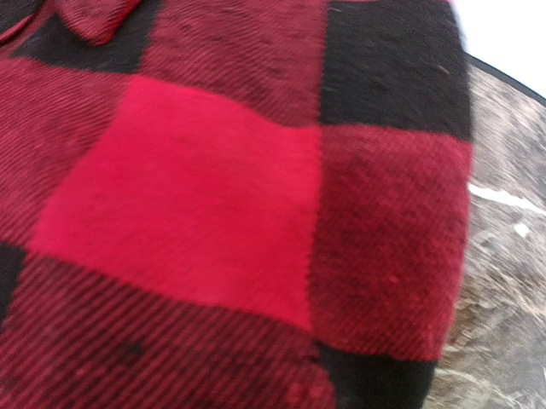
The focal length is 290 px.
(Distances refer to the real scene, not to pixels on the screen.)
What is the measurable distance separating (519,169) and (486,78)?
0.060m

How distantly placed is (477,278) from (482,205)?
34 mm

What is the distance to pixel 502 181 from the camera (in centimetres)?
11.6

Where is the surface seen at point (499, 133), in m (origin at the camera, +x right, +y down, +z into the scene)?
(0.129, -0.040, 0.122)

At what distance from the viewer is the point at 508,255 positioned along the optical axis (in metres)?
0.107

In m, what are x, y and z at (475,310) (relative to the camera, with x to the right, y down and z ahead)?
(0.094, 0.047, 0.102)

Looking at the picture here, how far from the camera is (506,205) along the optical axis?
0.113m

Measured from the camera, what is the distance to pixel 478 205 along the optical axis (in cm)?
11.3

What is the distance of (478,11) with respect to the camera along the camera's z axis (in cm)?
12.2

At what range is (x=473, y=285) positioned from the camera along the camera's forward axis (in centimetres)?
10.5

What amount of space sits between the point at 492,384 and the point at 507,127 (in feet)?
0.451

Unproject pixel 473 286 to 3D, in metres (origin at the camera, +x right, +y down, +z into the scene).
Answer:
(0.093, 0.036, 0.105)

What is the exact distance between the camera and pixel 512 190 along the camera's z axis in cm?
11.5

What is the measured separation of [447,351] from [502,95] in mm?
149

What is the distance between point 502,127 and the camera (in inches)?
4.85

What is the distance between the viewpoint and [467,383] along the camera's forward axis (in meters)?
0.094
